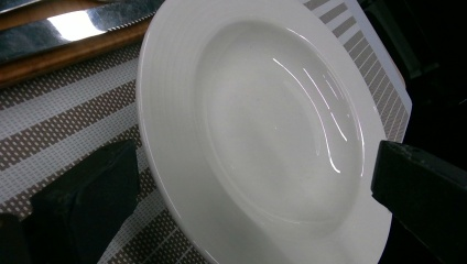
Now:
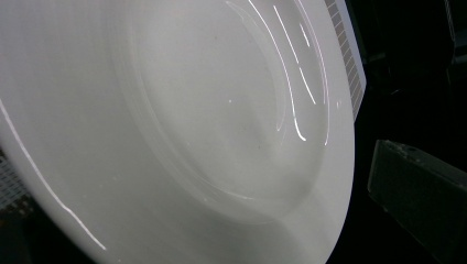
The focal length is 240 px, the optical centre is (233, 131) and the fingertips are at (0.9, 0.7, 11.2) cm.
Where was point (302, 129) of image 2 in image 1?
[336, 162]
